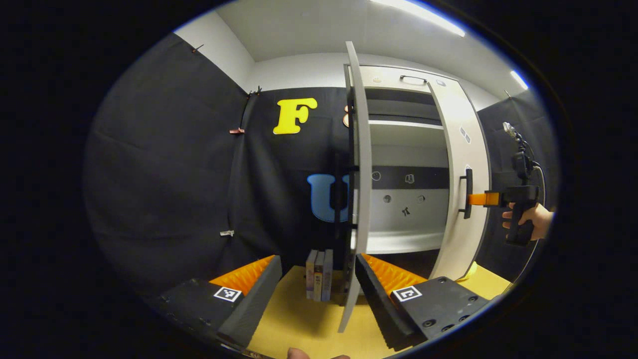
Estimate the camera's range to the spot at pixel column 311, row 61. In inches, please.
approx. 44.3 in
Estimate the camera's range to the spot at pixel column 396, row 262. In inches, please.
approx. 15.7 in
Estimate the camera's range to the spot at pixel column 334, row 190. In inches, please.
approx. 37.5 in
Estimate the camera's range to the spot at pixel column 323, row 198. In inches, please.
approx. 37.8 in
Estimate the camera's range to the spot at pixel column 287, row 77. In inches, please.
approx. 43.7 in
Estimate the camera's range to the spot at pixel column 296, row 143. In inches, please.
approx. 39.0 in
